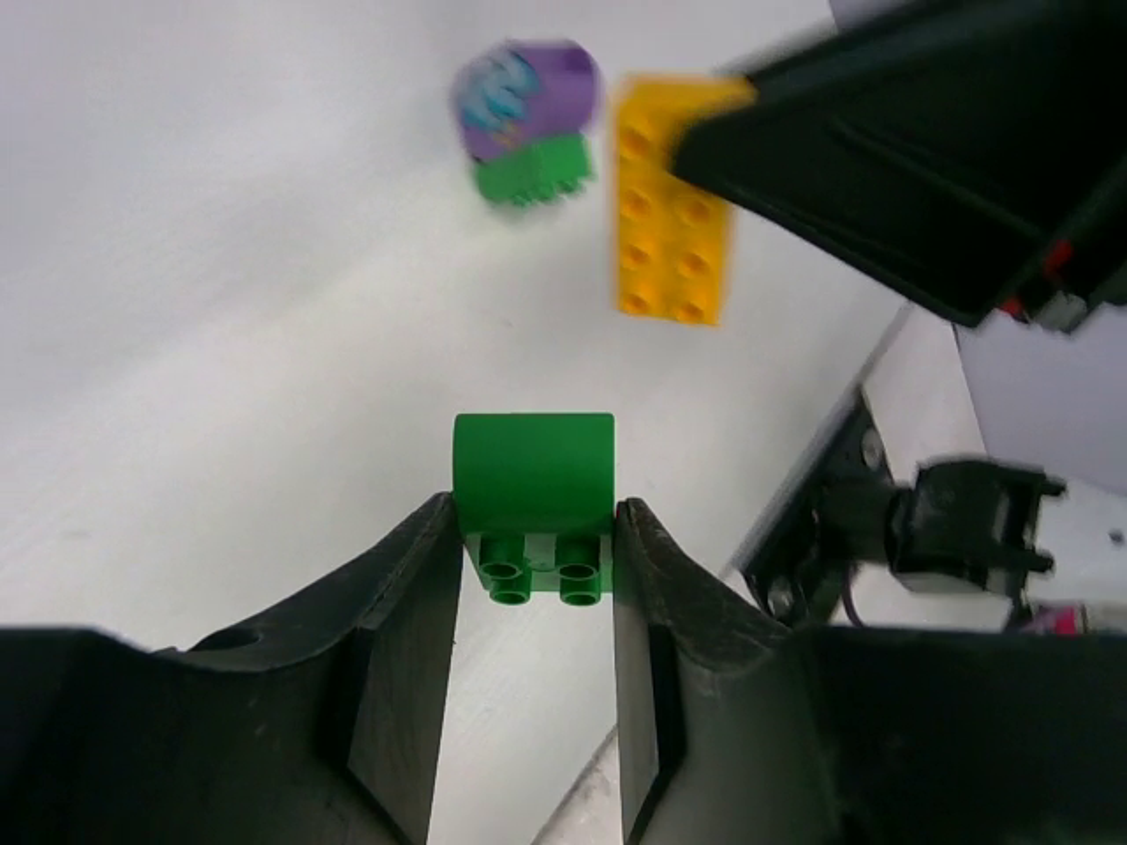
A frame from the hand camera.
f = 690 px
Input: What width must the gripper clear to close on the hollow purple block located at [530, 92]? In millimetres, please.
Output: About 37 mm.
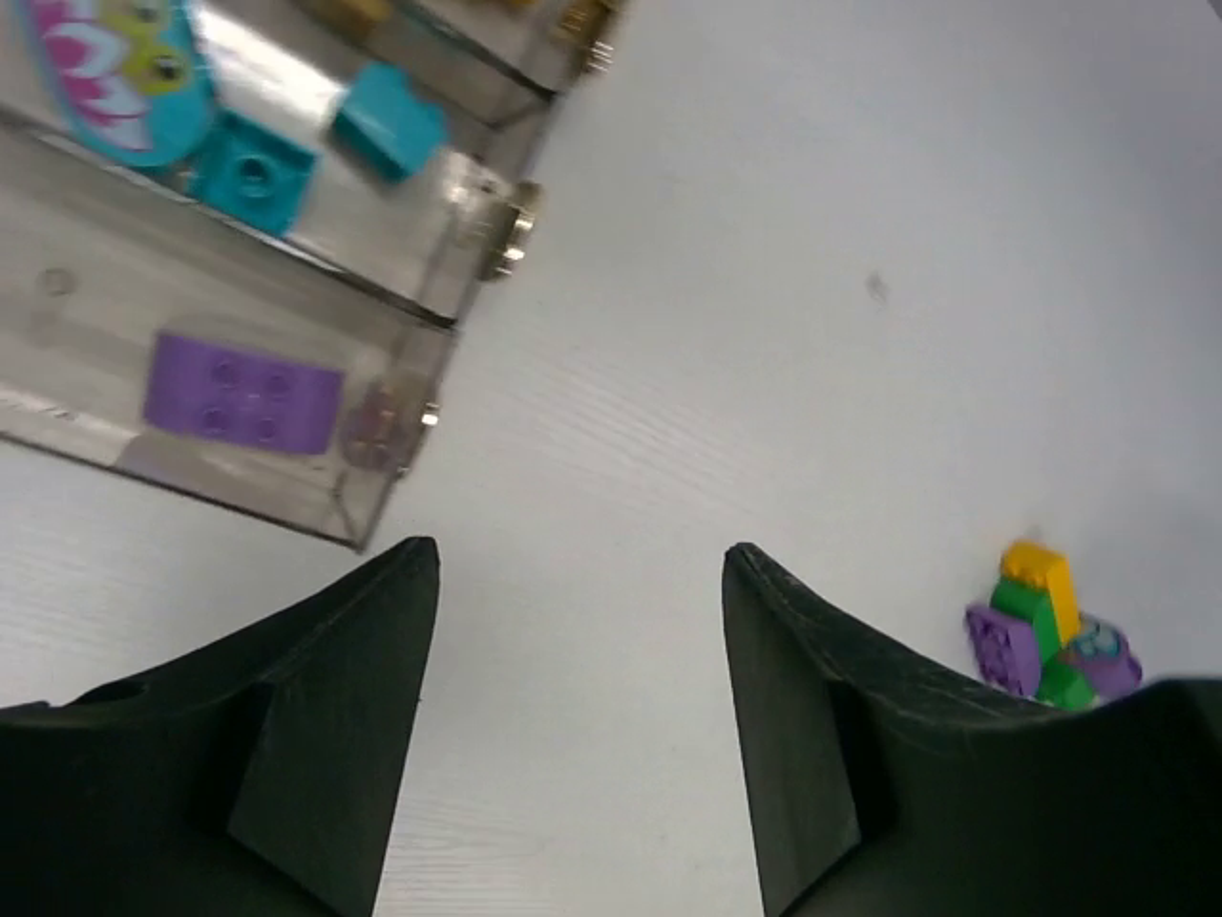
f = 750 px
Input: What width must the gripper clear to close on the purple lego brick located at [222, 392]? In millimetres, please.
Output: About 31 mm.
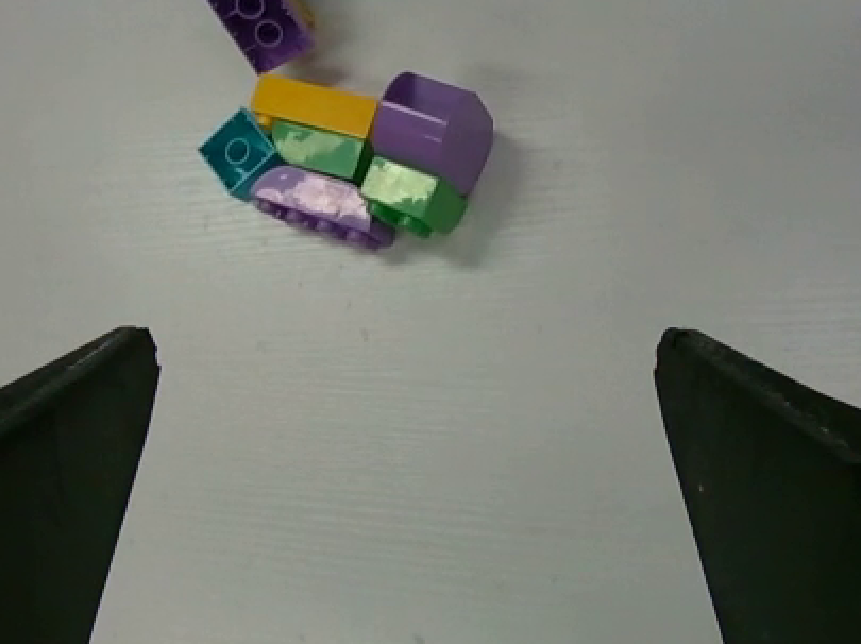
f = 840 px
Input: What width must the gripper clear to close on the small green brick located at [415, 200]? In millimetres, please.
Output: About 25 mm.
